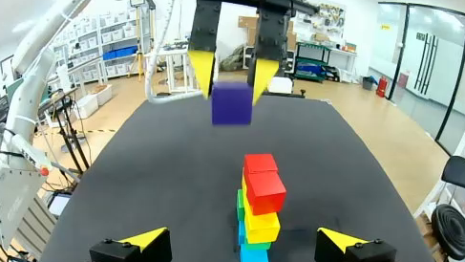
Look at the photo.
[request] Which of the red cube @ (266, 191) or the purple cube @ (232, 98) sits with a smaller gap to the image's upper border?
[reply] The purple cube.
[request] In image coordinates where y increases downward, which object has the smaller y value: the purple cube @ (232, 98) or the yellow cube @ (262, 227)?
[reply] The purple cube.
